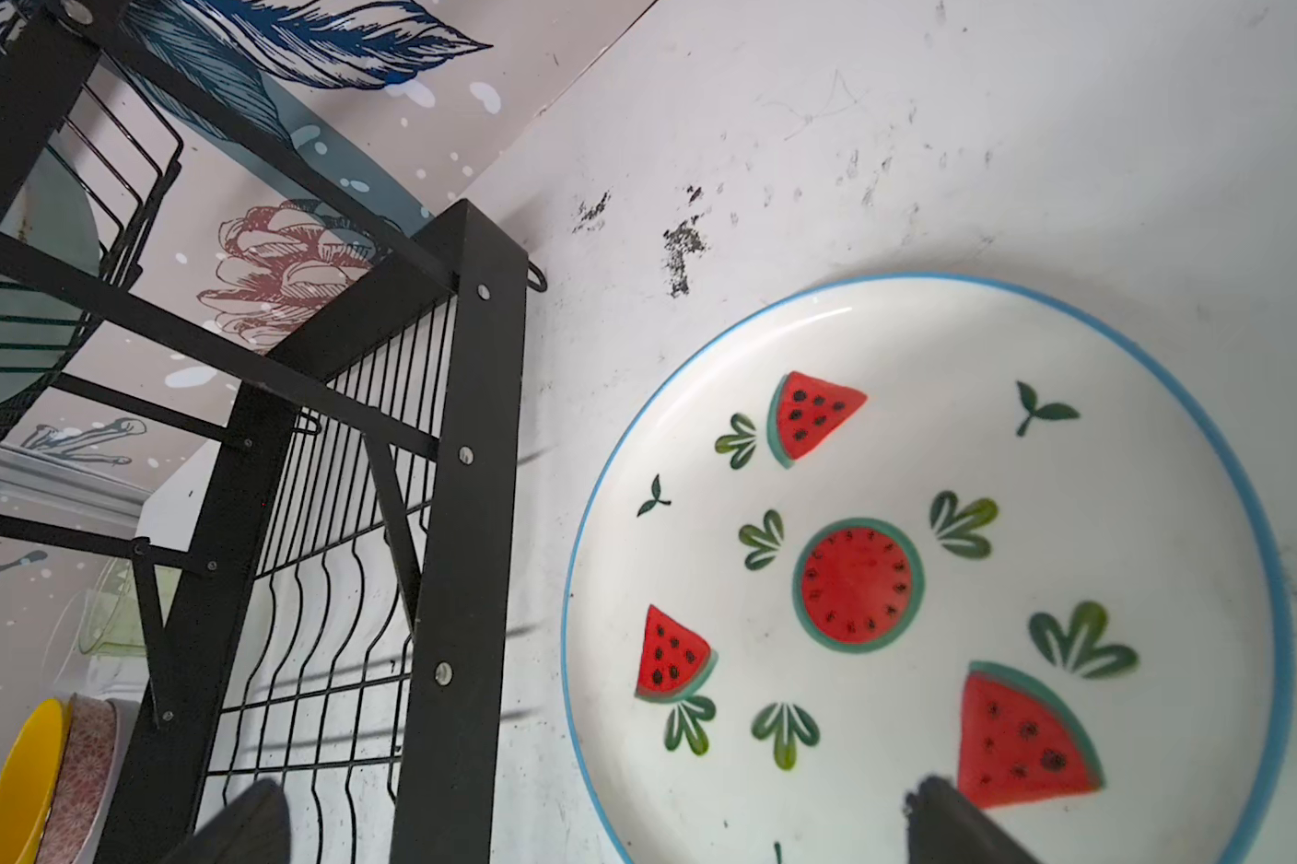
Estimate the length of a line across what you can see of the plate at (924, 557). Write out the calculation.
Physical size ≈ 20.0 cm
Opposite edges: (571, 727), (1274, 548)
Apparent size = sqrt((1274 - 571)^2 + (727 - 548)^2) = 725 px
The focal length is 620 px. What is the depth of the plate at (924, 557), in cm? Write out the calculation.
Distance from the camera = focal length * physical size / apparent size = 620 * 20.0 / 725 = 17.1 cm
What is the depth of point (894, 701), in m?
0.179
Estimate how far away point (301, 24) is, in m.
0.465
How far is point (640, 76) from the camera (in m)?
0.417
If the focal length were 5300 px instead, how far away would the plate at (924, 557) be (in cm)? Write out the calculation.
Distance from the camera = focal length * physical size / apparent size = 5300 * 20.0 / 725 = 146.2 cm
